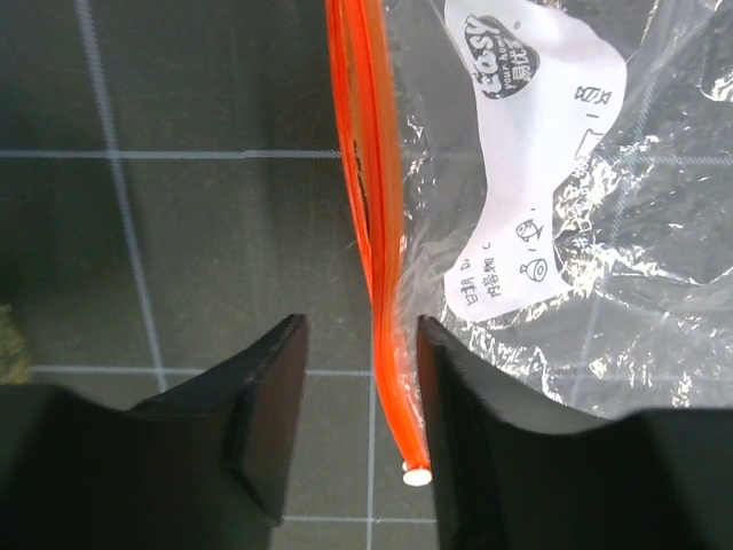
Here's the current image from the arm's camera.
[request] would 12 centimetres of forward travel leave the gripper short of the bag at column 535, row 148
[reply] No.
[request] Determine the left-right offset of the bag from the fingertips. No need to be exact.
[reply] 7 centimetres to the right.
[request] In the approach direction, what's the distance between the fingertips and the white printed label? No need to be exact.
[reply] 9 centimetres.
[request] Sideways, where's the white printed label compared to the fingertips? No need to be exact.
[reply] 7 centimetres to the right.
